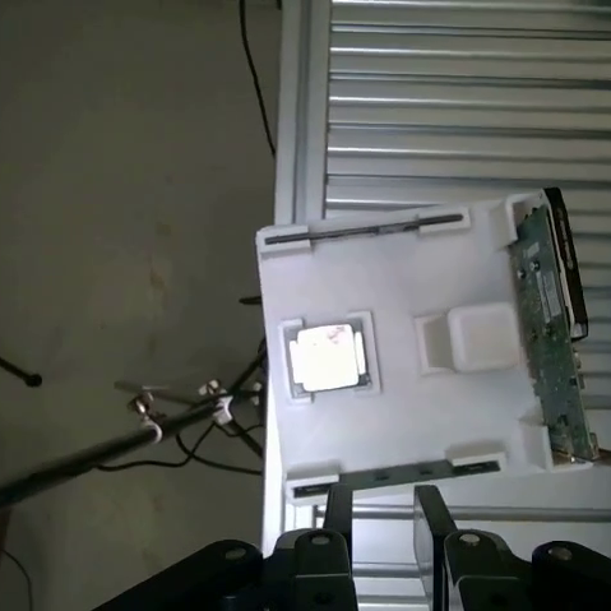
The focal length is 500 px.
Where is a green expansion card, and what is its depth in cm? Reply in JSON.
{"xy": [542, 306], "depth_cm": 30.8}
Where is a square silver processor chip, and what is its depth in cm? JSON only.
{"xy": [327, 353], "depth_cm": 34.0}
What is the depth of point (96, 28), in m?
1.35
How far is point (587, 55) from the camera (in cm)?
38.2
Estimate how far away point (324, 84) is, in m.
0.38
